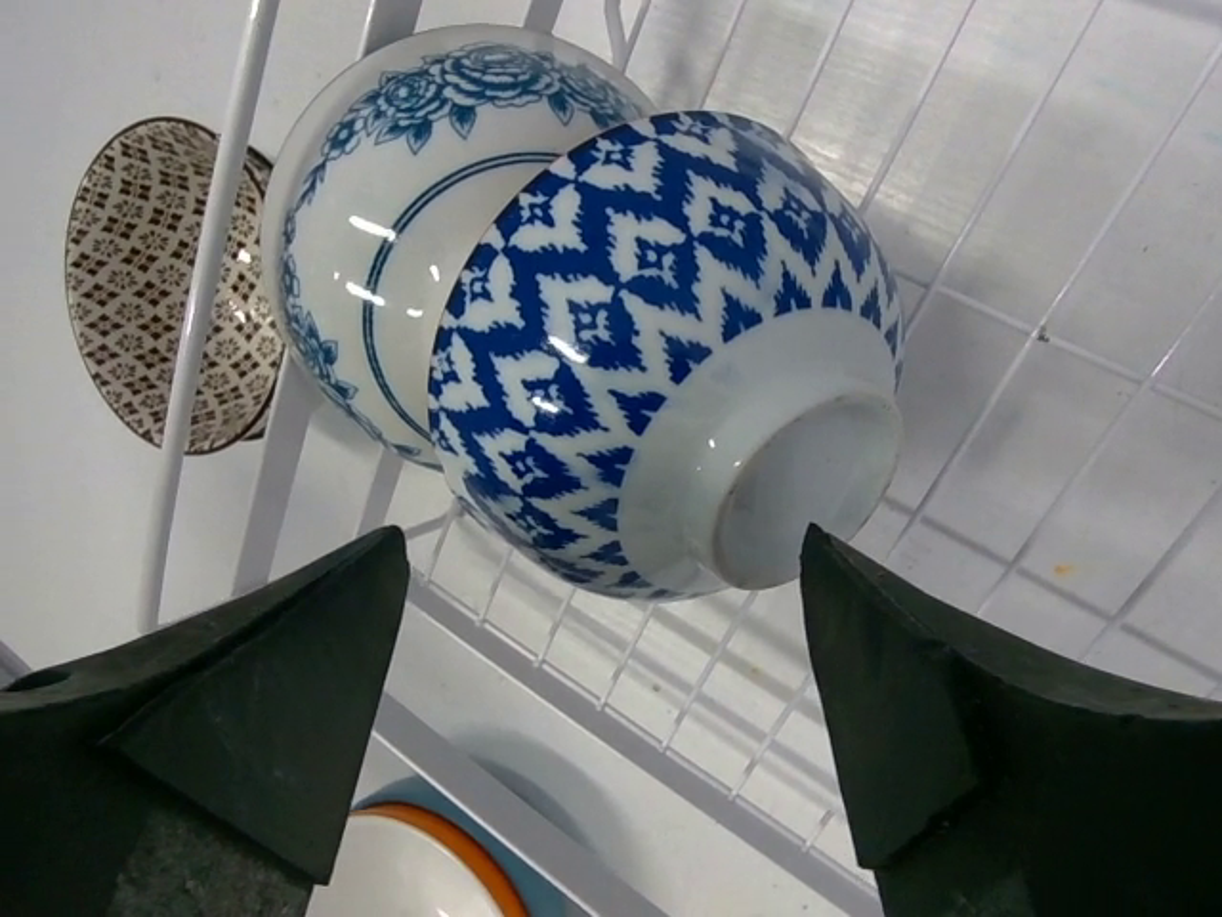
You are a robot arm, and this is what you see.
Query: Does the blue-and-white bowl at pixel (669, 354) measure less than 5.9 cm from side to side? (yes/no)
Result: no
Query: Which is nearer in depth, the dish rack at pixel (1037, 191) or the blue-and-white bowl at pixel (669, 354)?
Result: the blue-and-white bowl
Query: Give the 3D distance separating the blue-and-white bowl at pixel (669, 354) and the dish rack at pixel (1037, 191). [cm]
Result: about 15.0 cm
